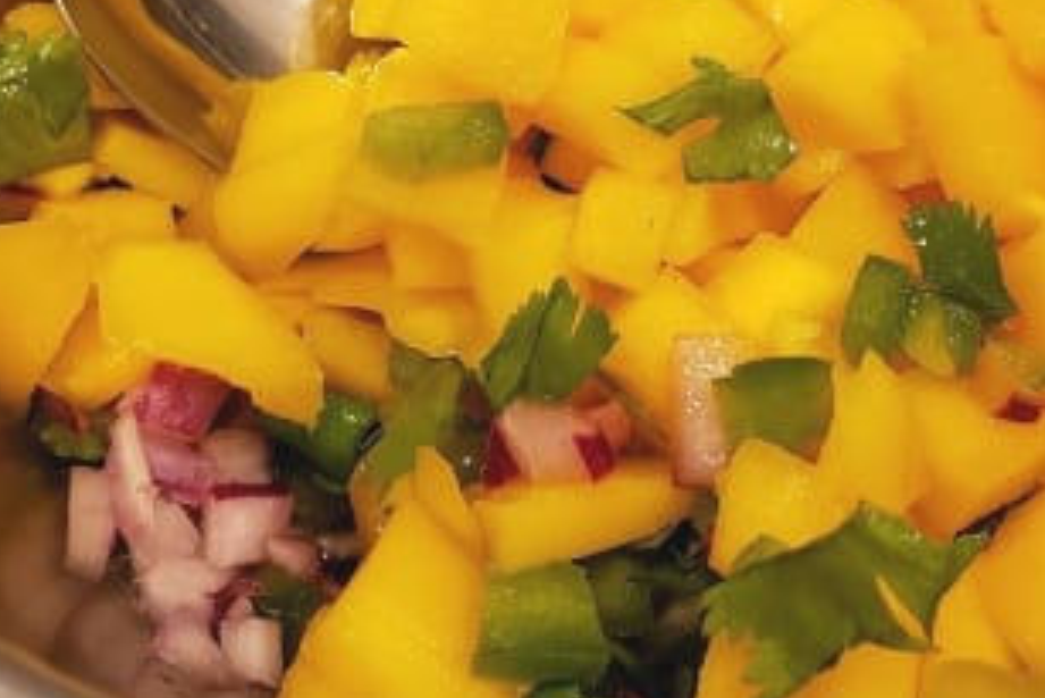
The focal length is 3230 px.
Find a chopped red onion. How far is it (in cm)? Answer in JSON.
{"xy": [699, 406], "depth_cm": 32.5}
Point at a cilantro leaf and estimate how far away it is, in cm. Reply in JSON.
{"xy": [832, 597], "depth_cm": 29.6}
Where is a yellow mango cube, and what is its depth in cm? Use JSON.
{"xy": [396, 658], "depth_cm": 31.0}
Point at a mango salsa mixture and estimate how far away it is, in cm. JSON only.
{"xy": [692, 260], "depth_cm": 33.9}
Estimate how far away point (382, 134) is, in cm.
33.6
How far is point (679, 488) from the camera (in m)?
0.328
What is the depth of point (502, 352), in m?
0.329
